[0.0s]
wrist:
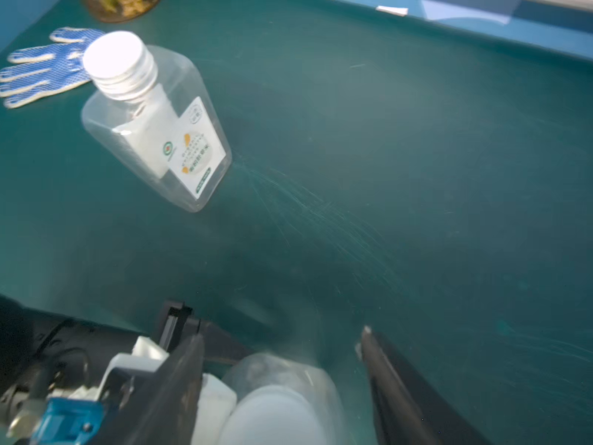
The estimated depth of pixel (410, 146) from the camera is 0.326 m.
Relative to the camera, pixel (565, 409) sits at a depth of 0.239 m.
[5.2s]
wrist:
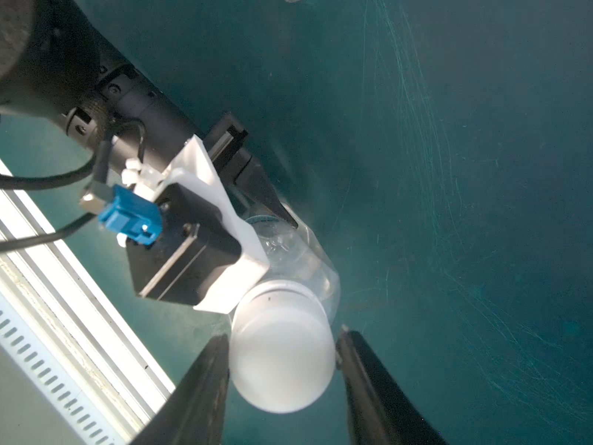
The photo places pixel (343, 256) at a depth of 0.268 m.
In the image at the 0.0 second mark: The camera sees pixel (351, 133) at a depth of 0.332 m.
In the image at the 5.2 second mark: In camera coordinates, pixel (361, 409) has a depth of 0.083 m.
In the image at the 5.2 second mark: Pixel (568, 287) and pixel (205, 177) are 0.387 m apart.
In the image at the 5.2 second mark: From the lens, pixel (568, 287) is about 0.295 m away.
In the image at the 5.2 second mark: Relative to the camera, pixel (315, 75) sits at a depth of 0.230 m.
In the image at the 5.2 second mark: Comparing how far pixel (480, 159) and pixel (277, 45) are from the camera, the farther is pixel (480, 159).
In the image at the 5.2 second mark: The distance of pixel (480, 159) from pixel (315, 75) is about 0.180 m.
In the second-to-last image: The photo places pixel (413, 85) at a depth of 0.359 m.
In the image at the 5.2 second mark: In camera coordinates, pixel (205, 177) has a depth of 0.132 m.
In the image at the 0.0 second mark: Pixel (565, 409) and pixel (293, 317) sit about 0.239 m from each other.
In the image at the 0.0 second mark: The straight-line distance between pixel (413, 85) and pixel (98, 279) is 0.465 m.
